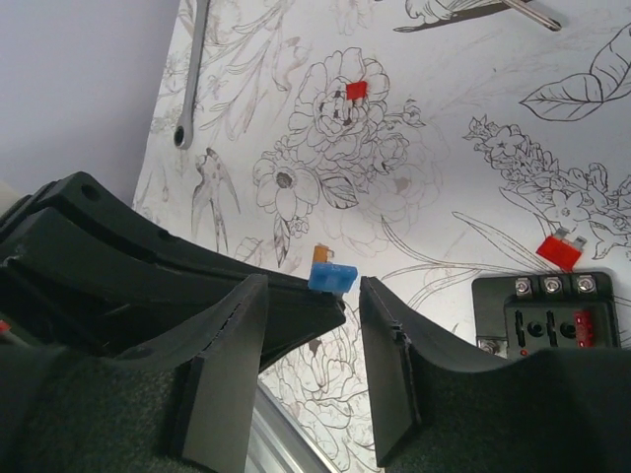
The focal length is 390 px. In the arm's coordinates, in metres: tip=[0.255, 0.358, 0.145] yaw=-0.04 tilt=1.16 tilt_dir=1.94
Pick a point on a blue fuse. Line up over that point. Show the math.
Blue fuse: pixel (327, 278)
Where the gripper would land: (455, 285)
Gap right in the image ≈ -0.002 m
Gap up in the image ≈ 0.003 m
Image right, in the arm's axes = (cos(yaw), sin(yaw)) = (cos(-0.04), sin(-0.04)) = (0.999, -0.040)
Image up, in the arm's axes = (-sin(yaw), cos(yaw)) = (0.040, 0.999)
Move = gap right · image right + gap up · image up = -0.002 · (0.999, -0.040) + 0.003 · (0.040, 0.999) = (-0.002, 0.003) m
New position = tip + move = (0.255, 0.358) + (-0.002, 0.003) = (0.253, 0.361) m
Distance to move = √((-0.002)² + 0.003²) = 0.004 m
Lined up before the move (within 0.02 m)? 0.004 < 0.02, so yes
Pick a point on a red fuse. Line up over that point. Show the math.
Red fuse: pixel (557, 250)
Where the gripper would land: (455, 285)
Gap right in the image ≈ 0.059 m
Gap up in the image ≈ 0.018 m
Image right, in the arm's axes = (cos(yaw), sin(yaw)) = (cos(-0.04), sin(-0.04)) = (0.999, -0.040)
Image up, in the arm's axes = (-sin(yaw), cos(yaw)) = (0.040, 0.999)
Move = gap right · image right + gap up · image up = 0.059 · (0.999, -0.040) + 0.018 · (0.040, 0.999) = (0.060, 0.016) m
New position = tip + move = (0.255, 0.358) + (0.060, 0.016) = (0.315, 0.374) m
Distance to move = √(0.060² + 0.016²) = 0.062 m
Lined up before the move (within 0.02 m)? 0.062 ≥ 0.02, so no
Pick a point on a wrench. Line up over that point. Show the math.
Wrench: pixel (182, 138)
Where the gripper would land: (455, 285)
Gap right in the image ≈ -0.350 m
Gap up in the image ≈ 0.189 m
Image right, in the arm's axes = (cos(yaw), sin(yaw)) = (cos(-0.04), sin(-0.04)) = (0.999, -0.040)
Image up, in the arm's axes = (-sin(yaw), cos(yaw)) = (0.040, 0.999)
Move = gap right · image right + gap up · image up = -0.350 · (0.999, -0.040) + 0.189 · (0.040, 0.999) = (-0.342, 0.203) m
New position = tip + move = (0.255, 0.358) + (-0.342, 0.203) = (-0.087, 0.561) m
Distance to move = √((-0.342)² + 0.203²) = 0.398 m
Lined up before the move (within 0.02 m)? 0.398 ≥ 0.02, so no
